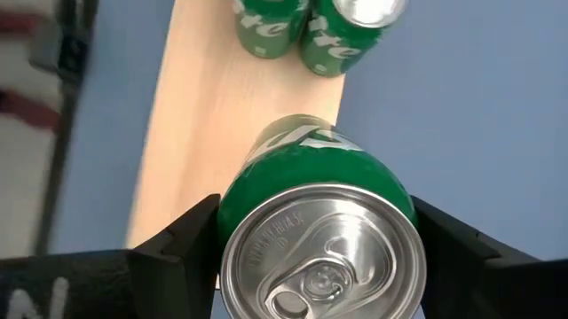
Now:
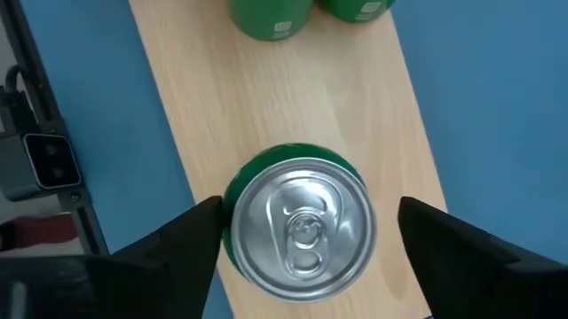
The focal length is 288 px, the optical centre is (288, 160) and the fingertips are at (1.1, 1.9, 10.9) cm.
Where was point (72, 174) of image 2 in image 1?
[78, 69]
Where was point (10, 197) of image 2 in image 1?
[33, 59]
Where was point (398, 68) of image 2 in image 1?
[330, 117]
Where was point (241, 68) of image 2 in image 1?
[226, 62]
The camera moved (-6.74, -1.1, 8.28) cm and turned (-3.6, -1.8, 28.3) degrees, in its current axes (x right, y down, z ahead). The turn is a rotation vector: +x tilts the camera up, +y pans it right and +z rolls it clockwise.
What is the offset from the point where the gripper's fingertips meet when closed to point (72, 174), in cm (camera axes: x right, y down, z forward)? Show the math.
In image 1: (78, 69)
Lens distortion: small
Without the rotation = (78, 69) rotated by (3.6, 1.8, -28.3) degrees = (67, 160)
Disparity in y = 160 − 174 = -14 px
Pixels from centre = 160 − 160 = 0 px
Depth = (focal length × move down − pixels from centre × move ahead) ÷ disparity = (288 × (-1.1) − 0 × 8.28) ÷ (-14) = (-316.8 − 0) ÷ (-14) = -316.8 ÷ (-14) = 22.6 cm
Right of the camera ≈ -17.2 cm
Down from the camera ≈ 1.1 cm
From the fingertips = (right, down, depth) − fingertips = (-17.2, 1.1, 22.6) − (1.1, 1.9, 10.9) = (-18.3, -0.8, 11.7) cm
Between the fingers? no
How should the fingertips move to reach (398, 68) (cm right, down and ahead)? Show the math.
In image 1: (330, 117)
Lens distortion: small
Without the rotation = (330, 117) rotated by (3.6, 1.8, -28.3) degrees = (309, 81)
Disparity in x = 309 − 398 = -89 px
Pixels from centre = 309 − 288 = 21 px
Depth = (focal length × move right − pixels from centre × move ahead) ÷ disparity = (288 × (-6.74) − 21 × 8.28) ÷ (-89) = (-1941.12 − 173.88) ÷ (-89) = -2115 ÷ (-89) = 23.8 cm
Right of the camera = (x − centre x) × depth ÷ focal length = (398 − 288) × 23.8 ÷ 288 = 9.1 cm
Down from the camera = (y − centre y) × depth ÷ focal length = (68 − 160) × 23.8 ÷ 288 = -7.6 cm
From the fingertips = (right, down, depth) − fingertips = (9.1, -7.6, 23.8) − (1.1, 1.9, 10.9) = (8.0, -9.5, 12.9) cm
Between the fingers? no
